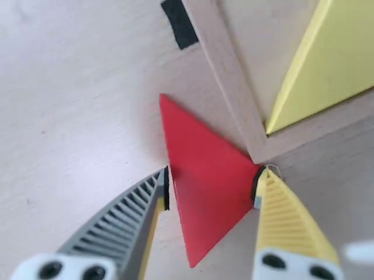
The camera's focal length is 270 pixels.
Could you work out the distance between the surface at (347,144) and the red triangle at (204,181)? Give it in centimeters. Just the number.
6.8
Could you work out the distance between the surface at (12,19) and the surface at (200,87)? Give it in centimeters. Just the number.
8.0
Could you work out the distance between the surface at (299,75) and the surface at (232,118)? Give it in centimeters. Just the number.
3.2
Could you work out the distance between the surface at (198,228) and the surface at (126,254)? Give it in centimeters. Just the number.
6.5
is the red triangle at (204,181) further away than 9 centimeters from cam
yes
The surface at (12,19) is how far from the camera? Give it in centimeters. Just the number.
10.6
